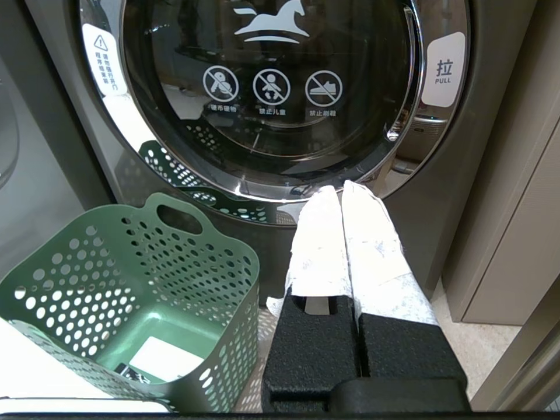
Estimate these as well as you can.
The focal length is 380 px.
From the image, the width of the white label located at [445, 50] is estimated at 5.1 centimetres.
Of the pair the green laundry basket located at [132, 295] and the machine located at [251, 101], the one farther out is the green laundry basket.
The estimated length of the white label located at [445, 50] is 9.2 centimetres.
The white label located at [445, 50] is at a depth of 48.6 centimetres.
